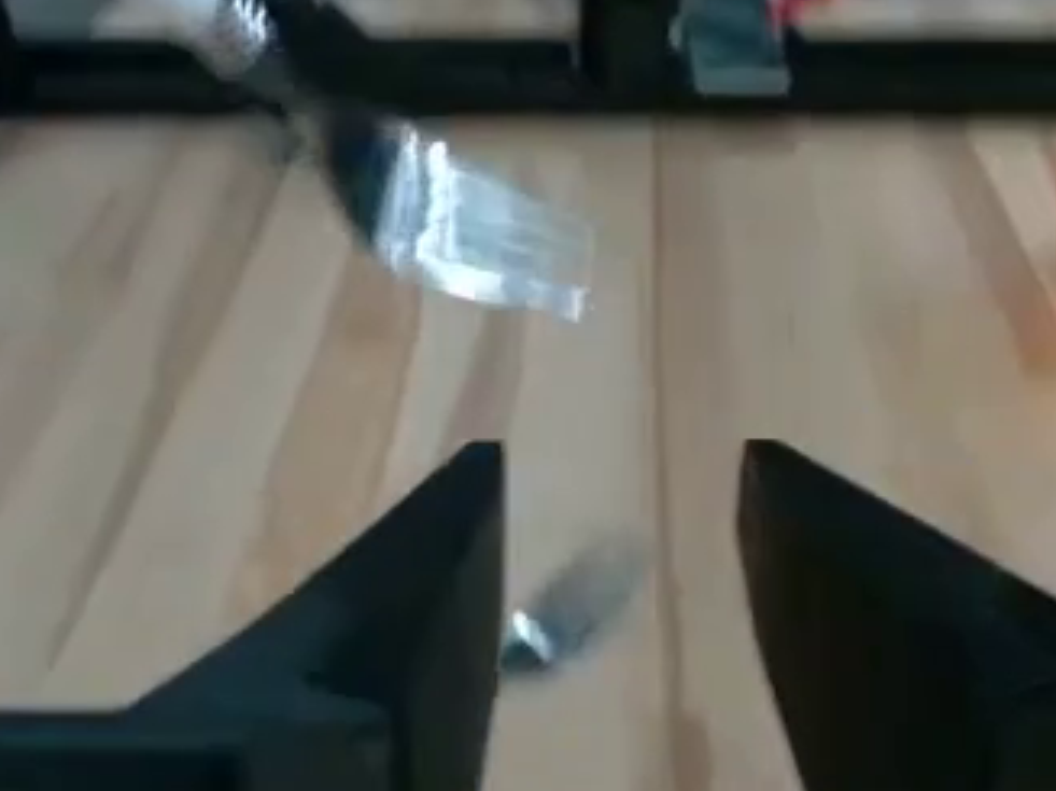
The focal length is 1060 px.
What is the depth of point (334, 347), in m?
0.435
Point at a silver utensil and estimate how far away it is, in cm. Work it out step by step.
Position in the image: (569, 611)
Edge pixels: (546, 581), (599, 641)
Apparent size = √((599 - 546)² + (641 - 581)²) = 80 px
Real size ≈ 2.6 cm
Depth = focal length · real size / apparent size = 1060 · 2.6 / 80 = 34.5 cm
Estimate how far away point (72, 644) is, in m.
0.325
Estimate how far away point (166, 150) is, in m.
0.568
